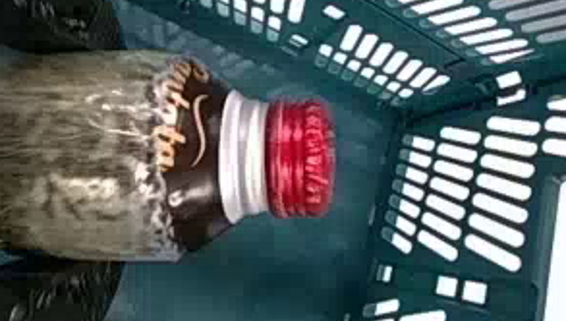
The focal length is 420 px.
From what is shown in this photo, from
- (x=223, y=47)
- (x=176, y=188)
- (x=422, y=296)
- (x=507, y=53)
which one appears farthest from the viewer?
(x=223, y=47)

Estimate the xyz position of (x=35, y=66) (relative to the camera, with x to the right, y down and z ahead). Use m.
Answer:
(-0.083, -0.032, 0.140)

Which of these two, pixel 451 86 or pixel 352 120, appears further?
pixel 352 120

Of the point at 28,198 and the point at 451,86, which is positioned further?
the point at 451,86

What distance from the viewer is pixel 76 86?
133 millimetres

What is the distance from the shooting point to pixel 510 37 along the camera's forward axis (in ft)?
0.78

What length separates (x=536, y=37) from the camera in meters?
0.23

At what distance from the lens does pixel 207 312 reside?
30.5 cm

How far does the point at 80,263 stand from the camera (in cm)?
14.5

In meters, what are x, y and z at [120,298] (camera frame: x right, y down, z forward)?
(-0.112, 0.095, 0.288)

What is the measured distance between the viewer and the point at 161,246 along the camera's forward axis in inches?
5.22

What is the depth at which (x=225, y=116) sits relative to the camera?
134 millimetres

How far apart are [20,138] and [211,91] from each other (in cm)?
6.1

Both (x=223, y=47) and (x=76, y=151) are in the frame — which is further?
(x=223, y=47)

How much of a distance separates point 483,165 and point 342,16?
0.444 ft

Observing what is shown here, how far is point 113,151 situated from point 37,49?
0.178ft

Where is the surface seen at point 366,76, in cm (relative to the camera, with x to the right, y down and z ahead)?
(6.6, -6.7, 33.0)

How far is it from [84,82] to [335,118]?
252mm

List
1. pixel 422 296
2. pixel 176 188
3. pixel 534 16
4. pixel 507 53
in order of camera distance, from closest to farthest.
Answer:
1. pixel 176 188
2. pixel 534 16
3. pixel 507 53
4. pixel 422 296

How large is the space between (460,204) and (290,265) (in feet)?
0.44

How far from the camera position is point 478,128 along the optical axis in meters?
0.29

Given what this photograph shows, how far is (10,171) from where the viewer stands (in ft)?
0.42

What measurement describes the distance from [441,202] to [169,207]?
0.753 ft
